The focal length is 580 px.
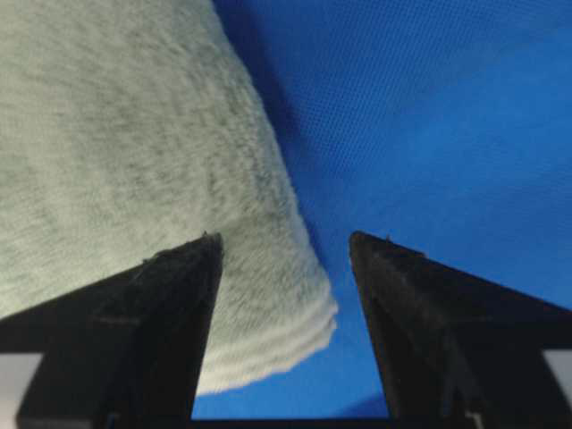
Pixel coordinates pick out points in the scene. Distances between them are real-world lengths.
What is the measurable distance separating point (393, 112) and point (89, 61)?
0.323 feet

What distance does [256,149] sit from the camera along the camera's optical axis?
17.5 cm

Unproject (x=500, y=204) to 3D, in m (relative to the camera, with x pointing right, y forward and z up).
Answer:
(0.080, 0.212, 0.007)

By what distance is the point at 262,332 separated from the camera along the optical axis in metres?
0.192

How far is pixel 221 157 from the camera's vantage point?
0.173 m

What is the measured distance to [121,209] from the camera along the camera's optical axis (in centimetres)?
17.5

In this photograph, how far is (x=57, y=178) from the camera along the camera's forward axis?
171mm

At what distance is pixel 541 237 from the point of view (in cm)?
21.8

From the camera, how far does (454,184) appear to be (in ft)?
0.683

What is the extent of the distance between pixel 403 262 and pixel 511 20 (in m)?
0.112

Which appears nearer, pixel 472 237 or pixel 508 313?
pixel 508 313

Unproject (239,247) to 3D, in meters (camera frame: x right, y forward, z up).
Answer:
(-0.013, 0.181, -0.008)

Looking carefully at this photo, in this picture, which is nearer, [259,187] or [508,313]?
[508,313]

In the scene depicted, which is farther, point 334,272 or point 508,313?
point 334,272

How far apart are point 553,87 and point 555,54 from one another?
11 mm

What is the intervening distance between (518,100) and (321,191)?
0.075 metres

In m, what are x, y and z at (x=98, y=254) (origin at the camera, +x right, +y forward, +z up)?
(-0.056, 0.179, -0.010)

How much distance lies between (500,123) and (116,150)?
0.130 metres

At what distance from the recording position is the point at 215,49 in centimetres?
16.7

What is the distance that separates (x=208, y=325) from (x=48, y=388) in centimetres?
6.8

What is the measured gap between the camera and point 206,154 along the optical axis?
0.172 meters
